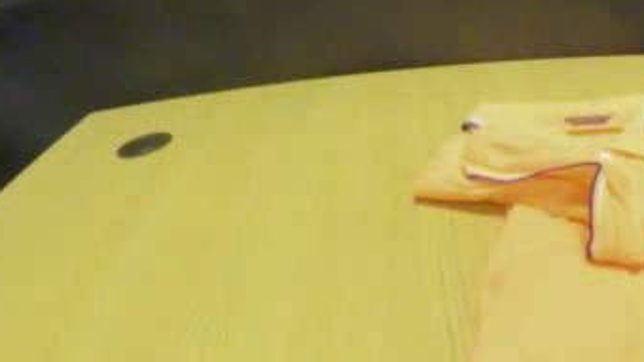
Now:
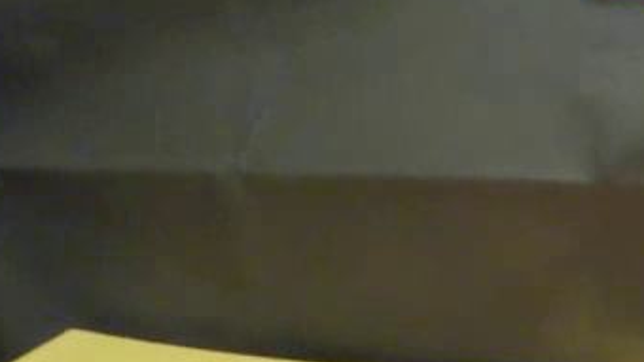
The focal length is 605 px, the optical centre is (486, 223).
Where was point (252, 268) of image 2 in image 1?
[238, 22]
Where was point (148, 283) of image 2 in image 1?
[153, 57]
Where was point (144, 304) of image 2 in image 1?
[151, 75]
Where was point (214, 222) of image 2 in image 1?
out of view
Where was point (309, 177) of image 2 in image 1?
out of view
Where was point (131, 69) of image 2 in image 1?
out of view
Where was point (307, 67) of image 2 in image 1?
out of view
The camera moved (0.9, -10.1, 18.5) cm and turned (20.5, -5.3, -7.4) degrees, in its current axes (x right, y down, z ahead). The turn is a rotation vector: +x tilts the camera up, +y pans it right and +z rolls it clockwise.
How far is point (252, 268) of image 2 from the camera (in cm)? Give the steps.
Match in image 1: (238, 22)
Lens distortion: too large to triangulate
Depth by eye ≈ 52.5 cm
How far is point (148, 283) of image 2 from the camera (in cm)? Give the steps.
Match in image 1: (153, 57)
Lens distortion: too large to triangulate
Depth by eye ≈ 53.5 cm
